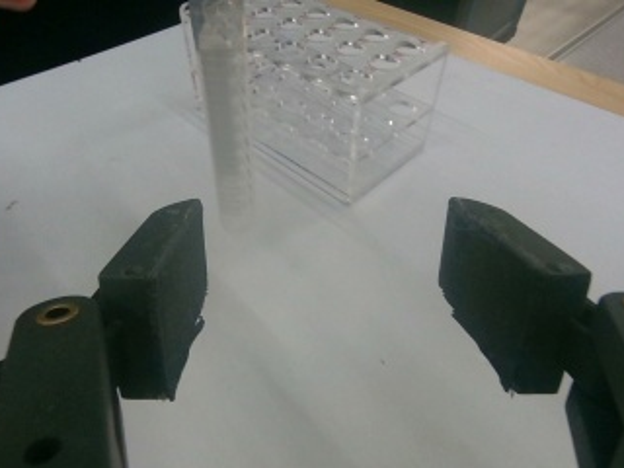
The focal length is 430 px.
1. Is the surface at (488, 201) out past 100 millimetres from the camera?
yes
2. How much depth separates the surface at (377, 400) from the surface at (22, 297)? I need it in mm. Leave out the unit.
27
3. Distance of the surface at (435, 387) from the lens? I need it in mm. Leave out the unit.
185
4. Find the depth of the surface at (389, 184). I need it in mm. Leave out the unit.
272
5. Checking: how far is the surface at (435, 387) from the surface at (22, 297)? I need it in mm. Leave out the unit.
204
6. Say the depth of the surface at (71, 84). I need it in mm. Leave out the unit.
346
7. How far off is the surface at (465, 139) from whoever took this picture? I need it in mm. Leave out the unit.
305
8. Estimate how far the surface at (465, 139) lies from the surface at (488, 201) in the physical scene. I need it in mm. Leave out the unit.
64
